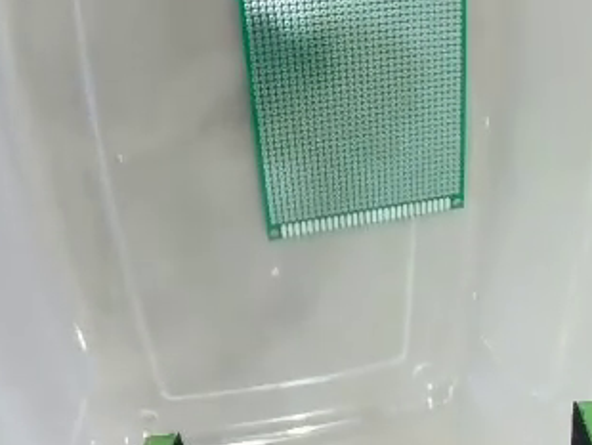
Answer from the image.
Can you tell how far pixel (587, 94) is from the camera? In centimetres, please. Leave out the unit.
20.2
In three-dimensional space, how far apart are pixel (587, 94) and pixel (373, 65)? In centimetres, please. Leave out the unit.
7.8
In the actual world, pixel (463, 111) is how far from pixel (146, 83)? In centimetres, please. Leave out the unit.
11.8
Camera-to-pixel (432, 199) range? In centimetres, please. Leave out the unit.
27.4
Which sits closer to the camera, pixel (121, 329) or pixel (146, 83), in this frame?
pixel (146, 83)
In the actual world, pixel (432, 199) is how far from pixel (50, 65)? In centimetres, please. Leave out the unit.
15.4
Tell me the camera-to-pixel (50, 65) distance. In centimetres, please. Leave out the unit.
22.4
